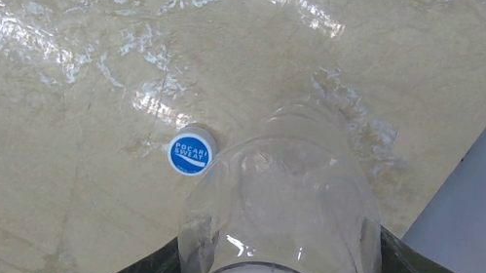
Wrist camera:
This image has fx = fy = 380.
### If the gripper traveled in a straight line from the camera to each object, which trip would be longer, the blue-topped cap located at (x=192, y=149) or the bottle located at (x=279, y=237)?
the blue-topped cap

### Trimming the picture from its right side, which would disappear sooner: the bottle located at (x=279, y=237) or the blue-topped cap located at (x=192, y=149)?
the bottle

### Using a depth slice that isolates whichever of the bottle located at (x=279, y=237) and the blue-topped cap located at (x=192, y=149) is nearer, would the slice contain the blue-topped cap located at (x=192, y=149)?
no

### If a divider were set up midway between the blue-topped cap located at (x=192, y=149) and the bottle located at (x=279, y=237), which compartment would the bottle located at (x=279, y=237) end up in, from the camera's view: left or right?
right

